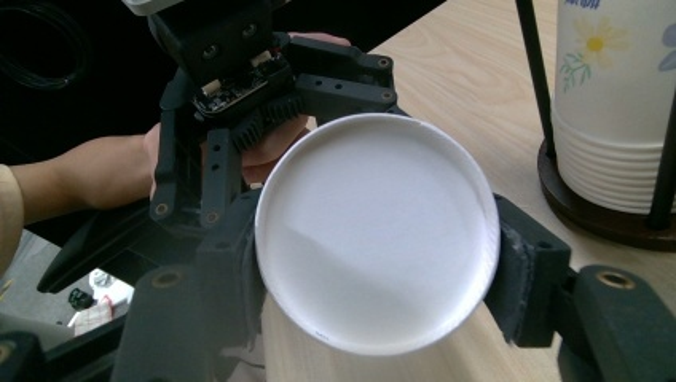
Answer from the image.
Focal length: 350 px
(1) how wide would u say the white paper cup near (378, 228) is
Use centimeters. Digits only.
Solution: 5.3
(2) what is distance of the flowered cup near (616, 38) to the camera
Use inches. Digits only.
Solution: 4.6
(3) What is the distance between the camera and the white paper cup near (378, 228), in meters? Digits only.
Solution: 0.077
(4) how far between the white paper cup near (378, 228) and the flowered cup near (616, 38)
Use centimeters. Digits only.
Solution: 11.2
